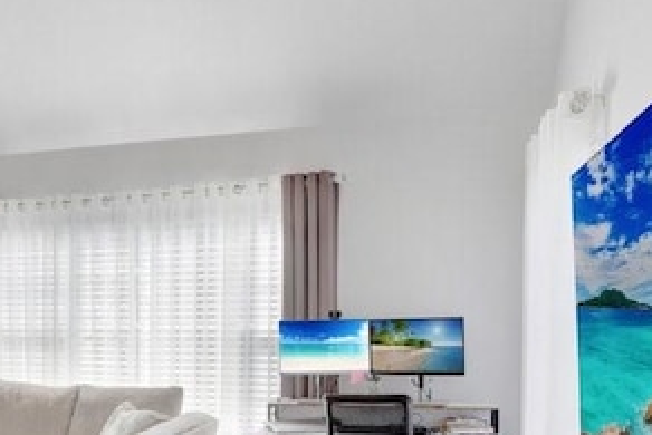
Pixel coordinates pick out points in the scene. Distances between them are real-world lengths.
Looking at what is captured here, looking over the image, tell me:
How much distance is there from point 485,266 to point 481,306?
211mm

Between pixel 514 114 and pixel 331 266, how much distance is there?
1.20 metres

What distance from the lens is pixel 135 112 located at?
13.5 feet

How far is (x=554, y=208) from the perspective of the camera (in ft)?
9.73

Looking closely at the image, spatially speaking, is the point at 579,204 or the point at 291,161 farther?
the point at 291,161

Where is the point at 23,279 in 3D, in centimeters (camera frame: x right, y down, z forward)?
(-191, 38, 421)

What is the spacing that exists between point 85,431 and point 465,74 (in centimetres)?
270

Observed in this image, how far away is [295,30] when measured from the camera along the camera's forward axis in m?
3.68

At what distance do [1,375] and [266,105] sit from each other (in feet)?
7.68

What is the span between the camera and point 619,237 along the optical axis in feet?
5.90

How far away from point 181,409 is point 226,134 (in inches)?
62.8

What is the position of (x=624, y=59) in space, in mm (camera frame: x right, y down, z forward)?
(896, -471, 2502)

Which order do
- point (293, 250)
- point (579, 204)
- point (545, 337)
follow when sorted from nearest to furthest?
point (579, 204)
point (545, 337)
point (293, 250)

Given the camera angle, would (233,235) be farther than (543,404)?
Yes

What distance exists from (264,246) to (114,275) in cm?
94

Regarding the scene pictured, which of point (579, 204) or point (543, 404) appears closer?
point (579, 204)

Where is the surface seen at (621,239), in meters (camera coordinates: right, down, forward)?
(0.66, 0.06, 1.78)

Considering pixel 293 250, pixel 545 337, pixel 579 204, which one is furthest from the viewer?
pixel 293 250

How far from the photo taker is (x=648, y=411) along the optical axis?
5.13 ft

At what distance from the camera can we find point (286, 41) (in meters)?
3.73

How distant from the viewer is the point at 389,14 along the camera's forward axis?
3.64 m

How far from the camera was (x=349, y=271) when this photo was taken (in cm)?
397

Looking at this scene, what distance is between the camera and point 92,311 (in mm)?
4085
